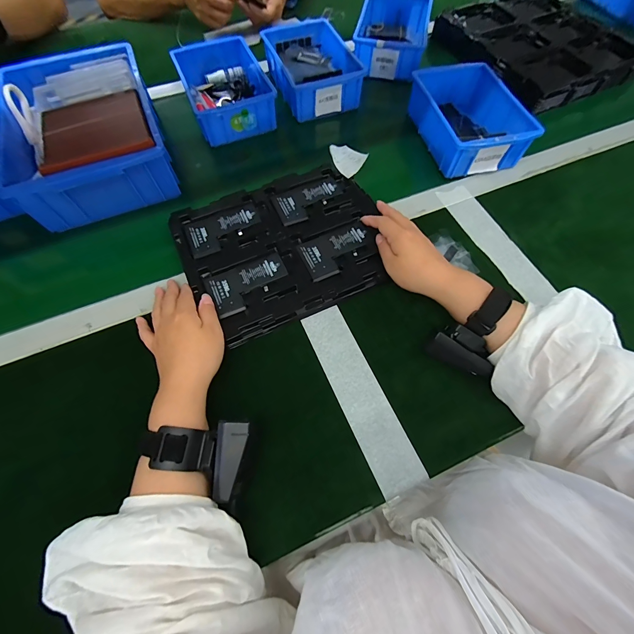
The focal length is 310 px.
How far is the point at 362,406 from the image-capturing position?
33.8 cm

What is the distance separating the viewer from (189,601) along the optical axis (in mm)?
223

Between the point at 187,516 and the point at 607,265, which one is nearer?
the point at 187,516

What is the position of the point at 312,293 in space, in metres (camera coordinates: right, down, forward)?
(-0.005, -0.029, 0.377)

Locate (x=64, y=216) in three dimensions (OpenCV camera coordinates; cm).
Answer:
(-35.5, -14.1, 43.1)

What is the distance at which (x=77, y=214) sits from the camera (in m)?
0.436

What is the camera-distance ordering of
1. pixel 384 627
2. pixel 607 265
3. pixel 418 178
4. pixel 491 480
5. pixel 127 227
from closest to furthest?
pixel 384 627, pixel 491 480, pixel 607 265, pixel 127 227, pixel 418 178

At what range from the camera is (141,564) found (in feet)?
0.720

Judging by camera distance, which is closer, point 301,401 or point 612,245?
point 301,401

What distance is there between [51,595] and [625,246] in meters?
0.750

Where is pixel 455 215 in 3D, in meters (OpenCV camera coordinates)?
(0.206, -0.150, 0.454)

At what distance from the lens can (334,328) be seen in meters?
0.377

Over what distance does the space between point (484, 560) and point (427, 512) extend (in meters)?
0.096

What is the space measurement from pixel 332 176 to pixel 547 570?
0.478 meters

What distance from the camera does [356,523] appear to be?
1.099 feet

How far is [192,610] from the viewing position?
222 mm

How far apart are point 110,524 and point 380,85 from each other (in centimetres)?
78.0

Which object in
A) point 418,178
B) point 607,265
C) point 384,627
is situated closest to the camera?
point 384,627

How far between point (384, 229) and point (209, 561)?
36.8cm

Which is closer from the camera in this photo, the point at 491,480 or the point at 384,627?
the point at 384,627

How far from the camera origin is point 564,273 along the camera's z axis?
0.424 m

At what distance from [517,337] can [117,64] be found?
27.96 inches

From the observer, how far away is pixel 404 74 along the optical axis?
0.587 meters
